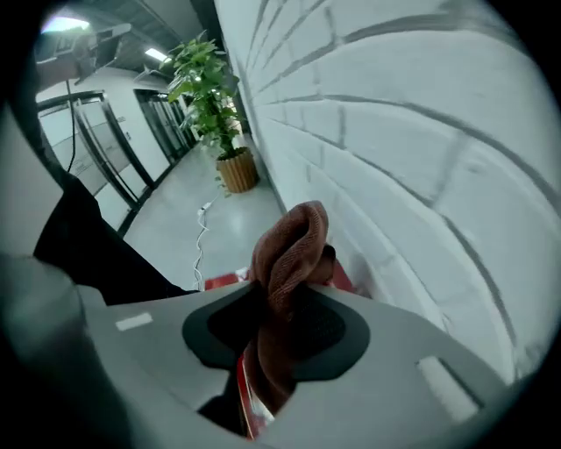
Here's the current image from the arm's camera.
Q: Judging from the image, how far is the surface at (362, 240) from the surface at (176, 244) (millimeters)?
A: approximately 1436 mm
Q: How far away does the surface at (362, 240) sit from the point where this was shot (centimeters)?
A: approximately 17.3 cm
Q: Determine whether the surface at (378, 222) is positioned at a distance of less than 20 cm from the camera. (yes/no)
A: yes
